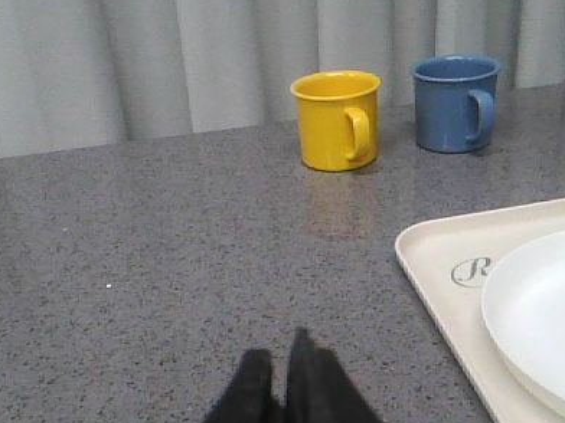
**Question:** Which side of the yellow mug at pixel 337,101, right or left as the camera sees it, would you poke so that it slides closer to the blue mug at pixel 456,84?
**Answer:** Left.

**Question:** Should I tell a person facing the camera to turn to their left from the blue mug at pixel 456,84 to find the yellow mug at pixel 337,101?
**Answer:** No.

